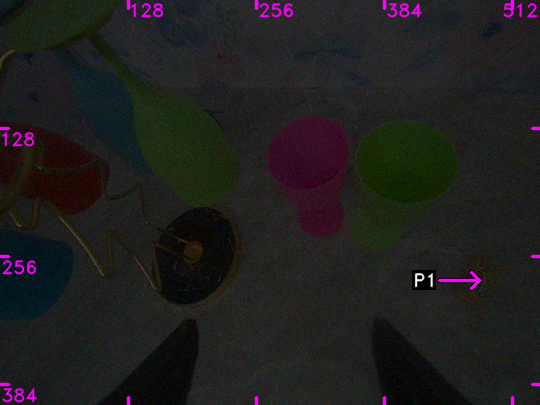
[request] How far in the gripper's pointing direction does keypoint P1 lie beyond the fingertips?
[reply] About 14.6 cm
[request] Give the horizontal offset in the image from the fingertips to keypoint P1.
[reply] Right 24.5 cm
